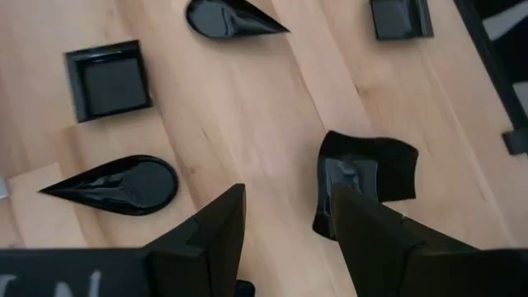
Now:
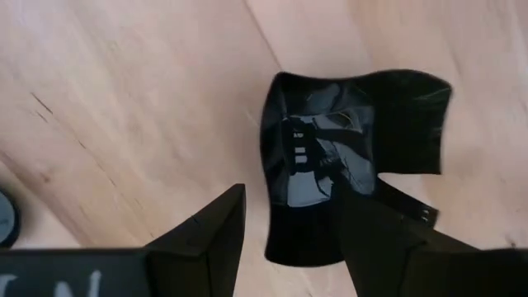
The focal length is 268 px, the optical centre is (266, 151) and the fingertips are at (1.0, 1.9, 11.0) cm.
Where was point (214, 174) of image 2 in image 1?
[283, 187]
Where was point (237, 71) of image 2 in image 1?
[301, 131]
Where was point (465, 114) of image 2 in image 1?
[435, 176]
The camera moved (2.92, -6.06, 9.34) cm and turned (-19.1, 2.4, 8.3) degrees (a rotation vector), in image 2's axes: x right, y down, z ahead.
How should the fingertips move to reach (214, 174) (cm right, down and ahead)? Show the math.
Match in image 1: (283, 187)
Lens distortion: small
With the camera's turn undone = (283, 187) rotated by (19.1, -2.4, -8.3) degrees = (270, 95)
Disparity in y = 95 - 174 = -79 px
Pixels from centre = 95 - 151 = -56 px
Depth = (focal length * move down - pixels from centre * move ahead) / disparity = (268 * (-6.06) - (-56) * 9.34) / (-79) = (-1624.08 - (-523.04)) / (-79) = -1101.04 / (-79) = 13.9 cm
Right of the camera = (x - centre x) * depth / focal length = (214 - 266) * 13.9 / 268 = -2.7 cm
Down from the camera = (y - centre y) * depth / focal length = (174 - 151) * 13.9 / 268 = 1.2 cm
From the fingertips = (right, down, depth) - fingertips = (-2.7, 1.2, 13.9) - (1.0, 1.9, 11.0) = (-3.7, -0.7, 2.9) cm
Would closing now pinch that exact spot? no
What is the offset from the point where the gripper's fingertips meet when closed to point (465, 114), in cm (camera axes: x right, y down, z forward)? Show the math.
Match in image 1: (435, 176)
Lens distortion: small
With the camera's turn undone = (435, 176) rotated by (19.1, -2.4, -8.3) degrees = (421, 61)
Disparity in y = 61 - 114 = -53 px
Pixels from centre = 61 - 151 = -90 px
Depth = (focal length * move down - pixels from centre * move ahead) / disparity = (268 * (-6.06) - (-90) * 9.34) / (-53) = (-1624.08 - (-840.6)) / (-53) = -783.48 / (-53) = 14.8 cm
Right of the camera ~ 11.2 cm
Down from the camera ~ -2.0 cm
From the fingertips = (right, down, depth) - fingertips = (11.2, -2.0, 14.8) - (1.0, 1.9, 11.0) = (10.2, -3.9, 3.8) cm
Would closing now pinch that exact spot? no
